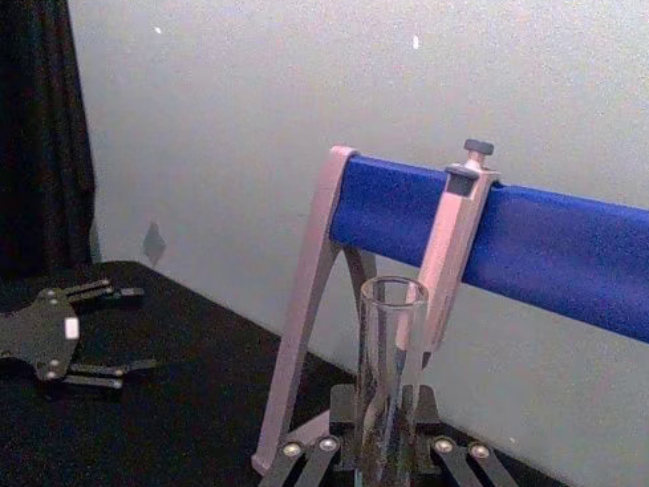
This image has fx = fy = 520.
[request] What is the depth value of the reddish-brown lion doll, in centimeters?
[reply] Not in frame.
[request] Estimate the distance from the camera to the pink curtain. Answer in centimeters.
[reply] Not in the image.
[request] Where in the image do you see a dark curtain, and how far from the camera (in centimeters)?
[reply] [4, 116], 90.5 cm
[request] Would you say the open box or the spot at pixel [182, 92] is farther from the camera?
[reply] Not in view.
